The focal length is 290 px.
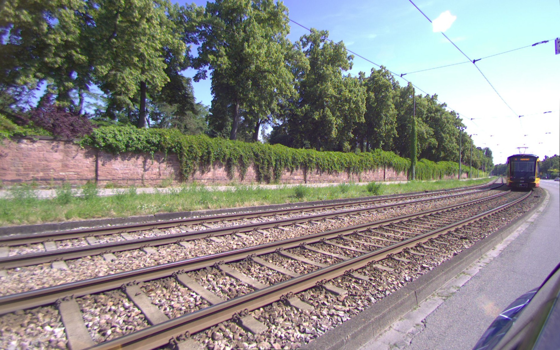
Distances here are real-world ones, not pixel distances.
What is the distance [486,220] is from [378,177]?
25136 millimetres

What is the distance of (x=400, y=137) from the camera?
47127mm

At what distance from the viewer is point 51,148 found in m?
12.1

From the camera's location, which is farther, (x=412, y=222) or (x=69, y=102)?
(x=69, y=102)

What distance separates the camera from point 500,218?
958 centimetres

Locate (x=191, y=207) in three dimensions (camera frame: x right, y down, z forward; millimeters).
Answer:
(-2507, 1017, 8528)

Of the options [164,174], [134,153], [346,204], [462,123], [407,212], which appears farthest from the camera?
[462,123]

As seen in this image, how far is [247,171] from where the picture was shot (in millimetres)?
19671

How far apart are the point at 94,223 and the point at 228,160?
12.1 metres

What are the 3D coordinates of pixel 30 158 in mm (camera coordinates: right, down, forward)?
(-9908, -495, 11658)

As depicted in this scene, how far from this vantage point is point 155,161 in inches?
598

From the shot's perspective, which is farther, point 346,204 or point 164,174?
point 164,174

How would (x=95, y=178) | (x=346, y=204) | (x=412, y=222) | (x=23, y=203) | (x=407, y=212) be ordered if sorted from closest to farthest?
1. (x=23, y=203)
2. (x=412, y=222)
3. (x=407, y=212)
4. (x=346, y=204)
5. (x=95, y=178)

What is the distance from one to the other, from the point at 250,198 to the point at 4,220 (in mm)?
6598

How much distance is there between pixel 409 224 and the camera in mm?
8438

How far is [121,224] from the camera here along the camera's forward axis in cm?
646

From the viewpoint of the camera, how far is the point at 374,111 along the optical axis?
39.3m

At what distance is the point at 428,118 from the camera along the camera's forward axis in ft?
187

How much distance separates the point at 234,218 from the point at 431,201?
10856 mm

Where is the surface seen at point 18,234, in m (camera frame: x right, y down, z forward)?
(-5.10, 1.20, 5.74)

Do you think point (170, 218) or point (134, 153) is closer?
point (170, 218)

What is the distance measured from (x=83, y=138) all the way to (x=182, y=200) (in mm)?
7235

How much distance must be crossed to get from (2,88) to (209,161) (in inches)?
518
